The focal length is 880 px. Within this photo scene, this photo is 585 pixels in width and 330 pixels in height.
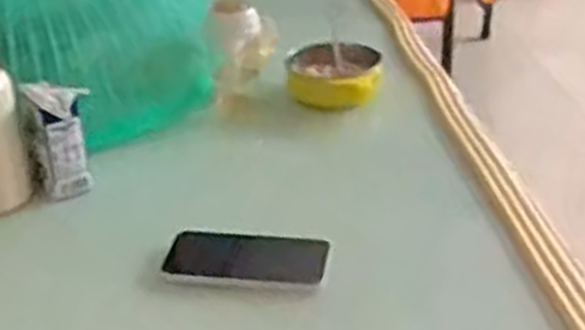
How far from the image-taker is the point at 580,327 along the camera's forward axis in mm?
694

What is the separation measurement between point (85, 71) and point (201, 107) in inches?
5.65

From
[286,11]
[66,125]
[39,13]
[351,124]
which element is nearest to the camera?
[66,125]

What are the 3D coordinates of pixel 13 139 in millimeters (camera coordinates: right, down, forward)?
(-269, -24, 861)

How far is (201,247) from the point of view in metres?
0.78

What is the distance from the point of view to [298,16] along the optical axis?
4.412 feet

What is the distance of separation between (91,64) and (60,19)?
0.194ft

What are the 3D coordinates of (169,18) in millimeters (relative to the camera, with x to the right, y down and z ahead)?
(-153, -183, 1106)

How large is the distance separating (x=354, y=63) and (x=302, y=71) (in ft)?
0.22

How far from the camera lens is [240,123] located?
42.55 inches

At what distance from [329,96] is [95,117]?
0.889 feet

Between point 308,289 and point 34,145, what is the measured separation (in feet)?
1.05

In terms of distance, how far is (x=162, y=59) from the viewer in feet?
3.54

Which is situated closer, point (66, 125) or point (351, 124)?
point (66, 125)

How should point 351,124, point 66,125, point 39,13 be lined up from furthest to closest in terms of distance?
point 351,124
point 39,13
point 66,125

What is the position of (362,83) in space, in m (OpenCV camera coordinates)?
(0.081, -0.095, 1.031)

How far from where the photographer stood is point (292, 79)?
105.9cm

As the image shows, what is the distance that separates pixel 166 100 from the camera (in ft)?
3.48

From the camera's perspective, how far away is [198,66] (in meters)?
1.08

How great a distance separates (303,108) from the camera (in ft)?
3.52

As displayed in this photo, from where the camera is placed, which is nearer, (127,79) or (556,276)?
(556,276)

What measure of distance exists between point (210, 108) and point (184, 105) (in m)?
0.03

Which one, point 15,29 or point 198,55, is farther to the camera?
point 198,55
